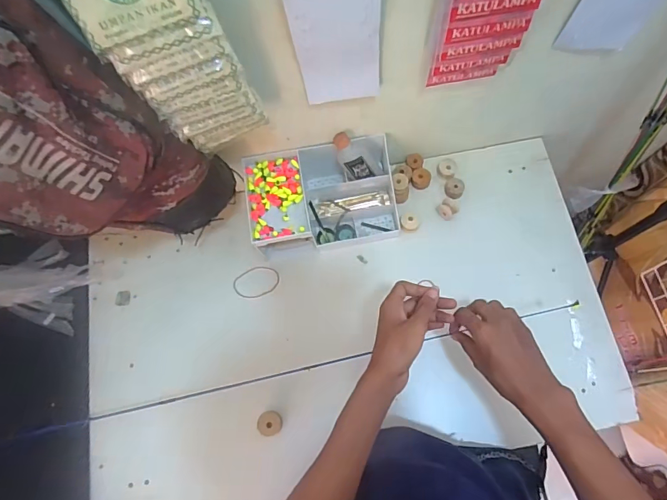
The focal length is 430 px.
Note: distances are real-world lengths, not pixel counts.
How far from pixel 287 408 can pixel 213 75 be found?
0.497 meters

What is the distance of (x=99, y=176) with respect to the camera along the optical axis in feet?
1.433

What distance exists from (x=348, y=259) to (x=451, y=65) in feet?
1.113

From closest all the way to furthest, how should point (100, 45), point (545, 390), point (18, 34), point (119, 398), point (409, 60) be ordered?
point (18, 34) → point (100, 45) → point (545, 390) → point (409, 60) → point (119, 398)

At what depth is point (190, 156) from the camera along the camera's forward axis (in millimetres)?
528

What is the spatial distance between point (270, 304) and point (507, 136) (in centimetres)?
51.0

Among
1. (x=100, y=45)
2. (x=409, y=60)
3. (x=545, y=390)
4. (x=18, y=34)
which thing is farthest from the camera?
(x=409, y=60)

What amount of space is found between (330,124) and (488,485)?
0.505 meters

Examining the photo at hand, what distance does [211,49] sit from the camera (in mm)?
397

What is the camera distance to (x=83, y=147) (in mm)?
401

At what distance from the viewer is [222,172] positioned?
62.1cm

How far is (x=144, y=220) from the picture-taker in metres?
0.570

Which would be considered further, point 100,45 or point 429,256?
point 429,256

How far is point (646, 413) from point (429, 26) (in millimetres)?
1111

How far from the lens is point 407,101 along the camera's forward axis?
23.41 inches

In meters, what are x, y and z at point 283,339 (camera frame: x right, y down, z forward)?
(-0.081, 0.148, 0.719)

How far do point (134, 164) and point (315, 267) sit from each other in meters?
0.338

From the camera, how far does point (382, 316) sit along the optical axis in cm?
49.5

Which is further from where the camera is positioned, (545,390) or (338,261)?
(338,261)

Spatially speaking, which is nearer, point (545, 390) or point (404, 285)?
point (545, 390)

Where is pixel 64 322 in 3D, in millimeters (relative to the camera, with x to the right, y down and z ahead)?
(-424, 116, 722)

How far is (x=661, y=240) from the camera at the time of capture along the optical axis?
926mm

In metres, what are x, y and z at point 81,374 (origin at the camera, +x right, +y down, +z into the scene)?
(-0.391, 0.196, 0.709)
